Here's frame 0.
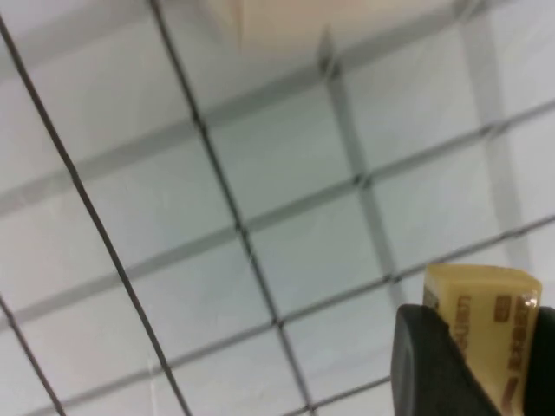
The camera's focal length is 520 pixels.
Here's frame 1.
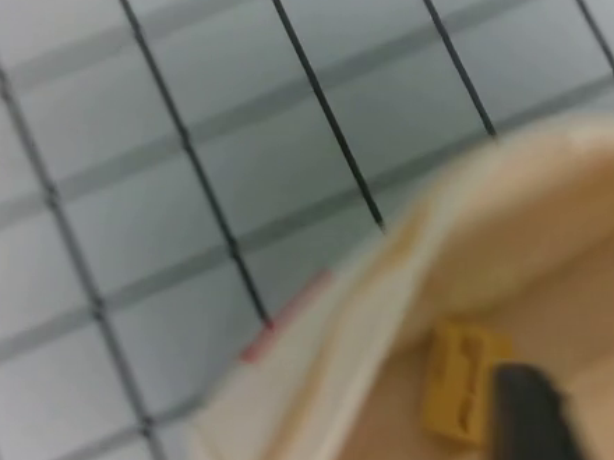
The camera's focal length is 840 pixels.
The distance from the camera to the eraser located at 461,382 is 279 millimetres.
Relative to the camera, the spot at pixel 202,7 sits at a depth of 312 millimetres.
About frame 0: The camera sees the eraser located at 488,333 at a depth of 107 millimetres.
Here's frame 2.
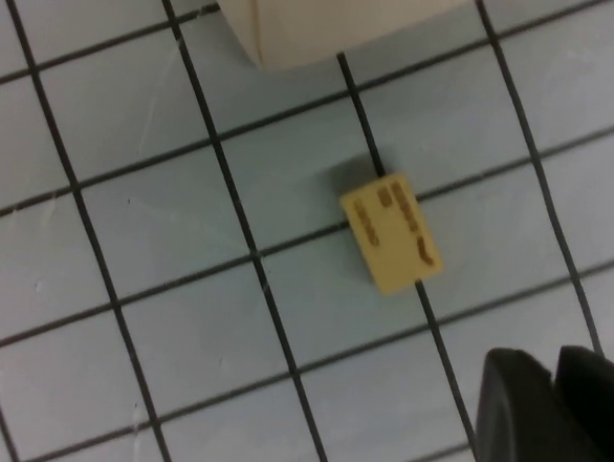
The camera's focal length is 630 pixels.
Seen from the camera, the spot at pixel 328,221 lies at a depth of 213 millimetres.
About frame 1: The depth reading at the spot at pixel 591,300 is 288 millimetres.
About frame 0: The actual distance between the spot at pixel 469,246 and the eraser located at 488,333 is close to 120 millimetres.
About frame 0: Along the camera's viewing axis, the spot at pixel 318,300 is 223 millimetres out.
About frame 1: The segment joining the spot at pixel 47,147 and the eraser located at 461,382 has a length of 167 millimetres.
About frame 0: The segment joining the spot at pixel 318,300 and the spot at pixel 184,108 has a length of 96 millimetres.
